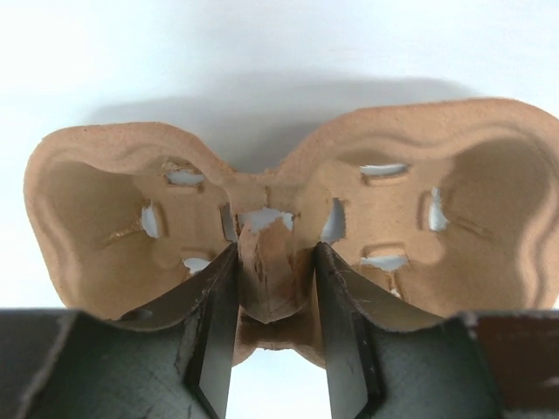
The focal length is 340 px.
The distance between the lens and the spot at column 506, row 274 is 5.0 inches.
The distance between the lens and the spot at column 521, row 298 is 4.9 inches.
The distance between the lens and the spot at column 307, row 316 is 5.4 inches.
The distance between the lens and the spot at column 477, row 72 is 5.1 inches.
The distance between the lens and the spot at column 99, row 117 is 6.3 inches.
